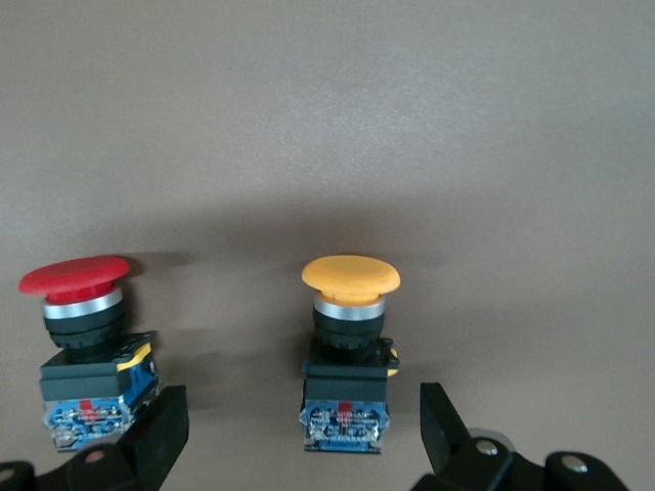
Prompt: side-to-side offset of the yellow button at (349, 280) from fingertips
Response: right 0.7 in

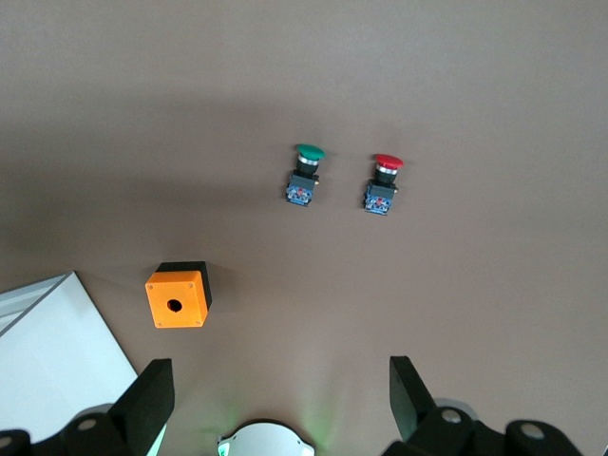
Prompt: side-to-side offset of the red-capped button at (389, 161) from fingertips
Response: right 4.9 in

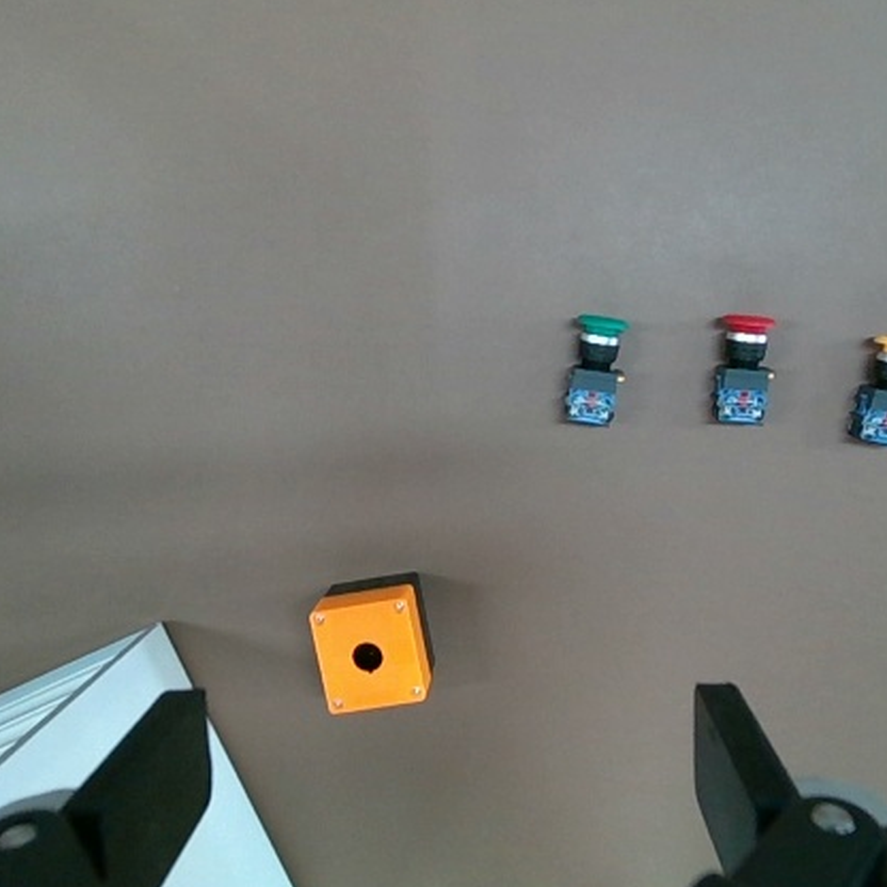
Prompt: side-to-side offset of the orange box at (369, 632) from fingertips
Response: left 3.3 in

